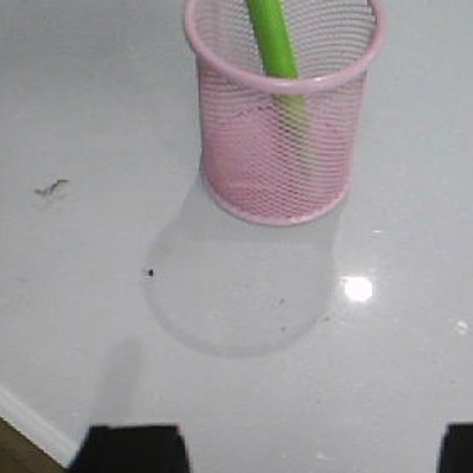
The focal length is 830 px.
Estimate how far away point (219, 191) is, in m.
0.418
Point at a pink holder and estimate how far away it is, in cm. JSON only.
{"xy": [278, 135], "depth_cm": 36.7}
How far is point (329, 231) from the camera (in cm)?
41.9
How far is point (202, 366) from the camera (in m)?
0.373
